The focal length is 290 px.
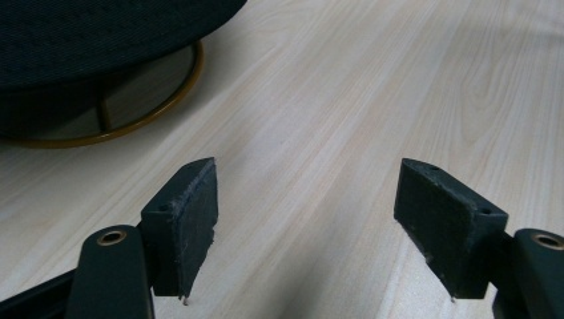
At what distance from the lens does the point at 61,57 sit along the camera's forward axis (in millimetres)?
98

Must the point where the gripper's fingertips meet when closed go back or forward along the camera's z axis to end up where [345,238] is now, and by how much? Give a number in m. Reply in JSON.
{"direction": "forward", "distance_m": 0.036}

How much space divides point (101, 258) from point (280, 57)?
0.669 feet

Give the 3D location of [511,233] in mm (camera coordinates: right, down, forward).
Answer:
(124, 40, 155)

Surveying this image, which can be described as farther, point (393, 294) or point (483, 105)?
point (483, 105)

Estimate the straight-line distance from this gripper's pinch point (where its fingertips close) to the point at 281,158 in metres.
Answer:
0.064

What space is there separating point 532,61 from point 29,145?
0.382 meters

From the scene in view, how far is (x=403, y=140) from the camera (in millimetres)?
190

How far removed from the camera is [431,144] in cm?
18.9

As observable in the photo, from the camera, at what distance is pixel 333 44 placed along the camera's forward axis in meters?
0.247

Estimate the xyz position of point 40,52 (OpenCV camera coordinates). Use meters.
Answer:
(-0.080, -0.036, 0.095)

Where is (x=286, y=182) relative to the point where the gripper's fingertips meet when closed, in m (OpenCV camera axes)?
(-0.007, 0.006, 0.054)

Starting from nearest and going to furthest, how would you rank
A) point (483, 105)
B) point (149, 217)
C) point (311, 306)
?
1. point (149, 217)
2. point (311, 306)
3. point (483, 105)

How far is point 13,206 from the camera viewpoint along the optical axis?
15.1 cm

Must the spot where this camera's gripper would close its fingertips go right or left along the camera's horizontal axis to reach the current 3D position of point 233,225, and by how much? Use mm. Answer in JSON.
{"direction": "left", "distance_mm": 35}

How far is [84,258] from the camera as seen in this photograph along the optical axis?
0.198 ft

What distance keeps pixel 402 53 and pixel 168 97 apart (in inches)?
7.56

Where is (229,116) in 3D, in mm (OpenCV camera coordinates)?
(-35, -29, 194)

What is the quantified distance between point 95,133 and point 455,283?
0.658 ft

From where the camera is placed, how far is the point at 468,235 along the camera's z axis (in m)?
0.069

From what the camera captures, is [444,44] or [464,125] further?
[444,44]

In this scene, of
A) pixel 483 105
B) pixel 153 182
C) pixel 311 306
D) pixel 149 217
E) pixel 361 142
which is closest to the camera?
pixel 149 217

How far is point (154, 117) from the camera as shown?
0.619 ft

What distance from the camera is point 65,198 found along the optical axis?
6.12 inches

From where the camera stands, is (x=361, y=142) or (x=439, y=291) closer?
(x=439, y=291)

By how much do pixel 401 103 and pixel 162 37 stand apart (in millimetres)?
165

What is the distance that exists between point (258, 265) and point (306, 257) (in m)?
0.024
